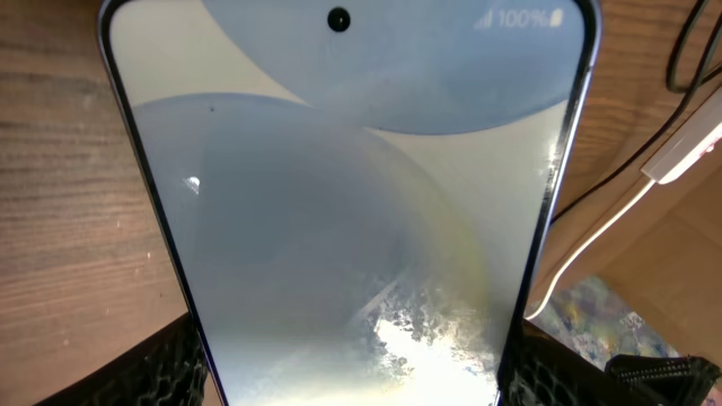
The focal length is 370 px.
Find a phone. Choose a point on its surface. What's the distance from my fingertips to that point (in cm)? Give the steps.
Where the fingertips would meet: pixel (358, 333), depth ~ 9.5 cm
Phone: pixel (352, 125), depth ~ 6.0 cm
Forward = object depth - fingertip depth = 6.0 - 9.5 = -3.5 cm
Right of the fingertips ~ -0.1 cm
Down from the fingertips ~ -4.7 cm
Distance = sqrt(forward**2 + right**2 + down**2) = sqrt((-3.5)**2 + (-0.1)**2 + (-4.7)**2) = 5.9 cm
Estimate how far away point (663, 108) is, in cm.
32.6
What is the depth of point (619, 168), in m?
0.382
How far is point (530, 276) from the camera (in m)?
0.076
